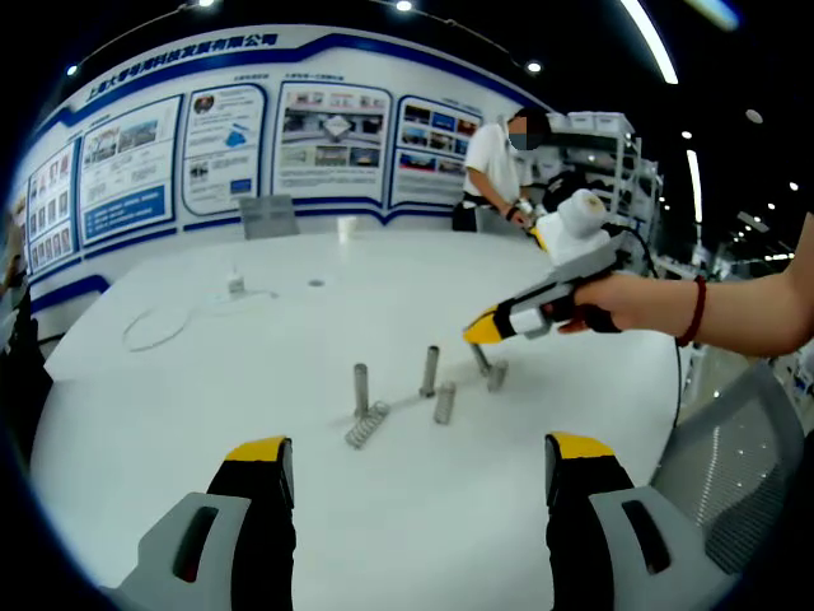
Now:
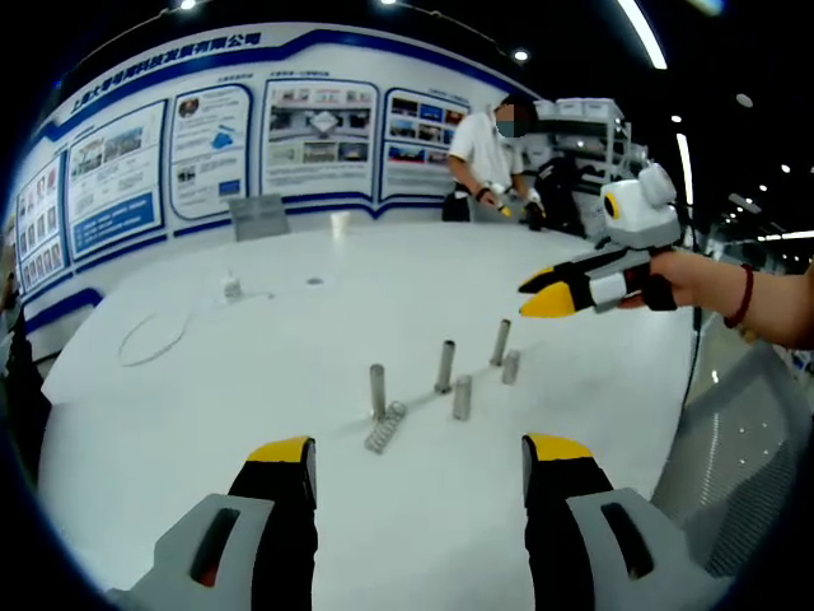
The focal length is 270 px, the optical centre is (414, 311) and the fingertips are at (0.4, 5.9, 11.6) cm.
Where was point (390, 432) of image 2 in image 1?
[371, 430]
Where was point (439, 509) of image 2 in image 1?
[413, 507]
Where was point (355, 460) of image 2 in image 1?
[337, 454]
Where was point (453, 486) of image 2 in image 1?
[429, 486]
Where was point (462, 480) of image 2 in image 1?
[438, 481]
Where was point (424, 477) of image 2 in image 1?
[400, 475]
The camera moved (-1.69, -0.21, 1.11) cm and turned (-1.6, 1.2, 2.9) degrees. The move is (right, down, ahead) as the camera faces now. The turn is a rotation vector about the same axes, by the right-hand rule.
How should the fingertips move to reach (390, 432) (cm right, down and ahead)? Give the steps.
Match in image 1: (371, 430)
Lens distortion: too large to triangulate
Depth by eye ≈ 21.6 cm
Right of the camera ≈ -2.0 cm
Down from the camera ≈ 10.4 cm
Offset = (right, down, depth) − fingertips = (-2.0, 10.4, 21.6) − (0.4, 5.9, 11.6) = (-2.4, 4.5, 10.0) cm
Would closing now pinch that exact spot? no
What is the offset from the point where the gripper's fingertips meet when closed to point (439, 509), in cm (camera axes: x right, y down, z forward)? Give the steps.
Match in image 1: (413, 507)
Lens distortion: too large to triangulate
Depth by eye ≈ 15.3 cm
Right of the camera ≈ 1.8 cm
Down from the camera ≈ 14.0 cm
Offset = (right, down, depth) − fingertips = (1.8, 14.0, 15.3) − (0.4, 5.9, 11.6) = (1.4, 8.1, 3.7) cm
Would closing now pinch that exact spot? no
